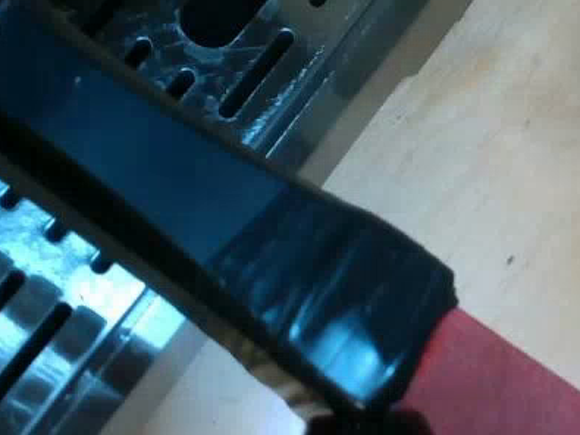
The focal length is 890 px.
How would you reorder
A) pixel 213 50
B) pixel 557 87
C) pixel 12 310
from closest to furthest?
pixel 12 310 < pixel 213 50 < pixel 557 87

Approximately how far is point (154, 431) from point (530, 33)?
21.5 centimetres

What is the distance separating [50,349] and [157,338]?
0.094 ft

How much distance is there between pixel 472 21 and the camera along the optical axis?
362 mm

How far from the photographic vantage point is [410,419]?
109 mm

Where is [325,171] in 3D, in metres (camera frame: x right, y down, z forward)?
(0.013, -0.017, 0.323)

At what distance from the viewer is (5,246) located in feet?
0.821

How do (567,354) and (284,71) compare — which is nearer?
(284,71)

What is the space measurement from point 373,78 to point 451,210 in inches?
2.32

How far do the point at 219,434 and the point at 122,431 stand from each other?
0.126ft

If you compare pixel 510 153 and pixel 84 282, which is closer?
pixel 84 282

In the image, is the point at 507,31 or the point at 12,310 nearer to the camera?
the point at 12,310

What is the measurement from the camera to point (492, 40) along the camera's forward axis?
0.360 meters

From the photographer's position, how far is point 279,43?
0.921 feet

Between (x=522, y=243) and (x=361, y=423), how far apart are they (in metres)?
0.240

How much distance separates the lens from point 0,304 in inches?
9.66

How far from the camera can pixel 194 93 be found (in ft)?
0.887

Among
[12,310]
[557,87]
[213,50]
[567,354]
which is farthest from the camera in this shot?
[557,87]

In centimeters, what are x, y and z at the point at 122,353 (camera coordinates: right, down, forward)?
(-4.6, 3.8, 25.0)

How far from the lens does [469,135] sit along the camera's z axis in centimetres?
34.5

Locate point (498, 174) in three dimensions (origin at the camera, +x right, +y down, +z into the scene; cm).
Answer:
(8.0, -1.7, 34.2)

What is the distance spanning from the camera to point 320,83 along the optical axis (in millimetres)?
284
